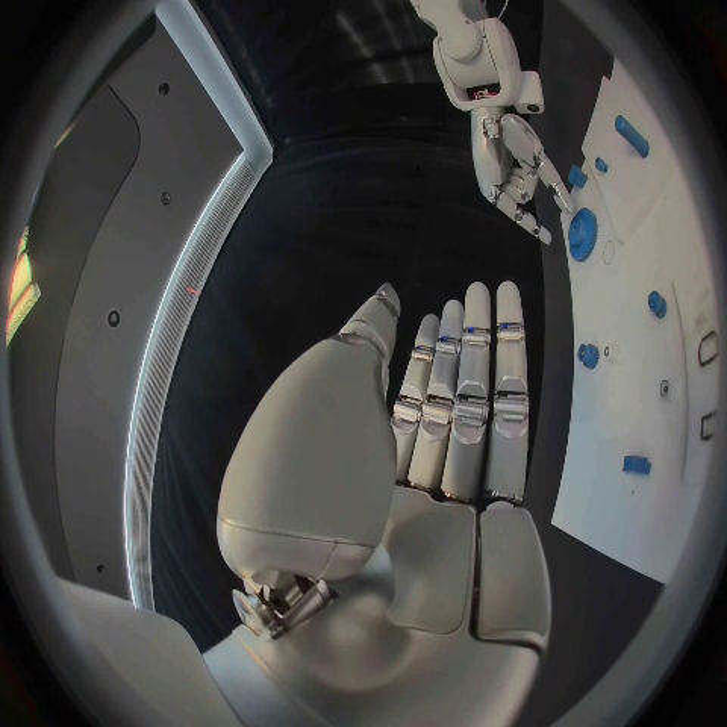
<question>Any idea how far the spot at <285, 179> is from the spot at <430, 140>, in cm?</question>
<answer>84.2 cm</answer>
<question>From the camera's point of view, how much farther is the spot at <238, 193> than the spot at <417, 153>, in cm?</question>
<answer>22.5 cm</answer>
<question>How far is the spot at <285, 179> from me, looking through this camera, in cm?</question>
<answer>99.5 cm</answer>
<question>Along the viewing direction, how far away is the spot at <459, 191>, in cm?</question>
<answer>69.3 cm</answer>
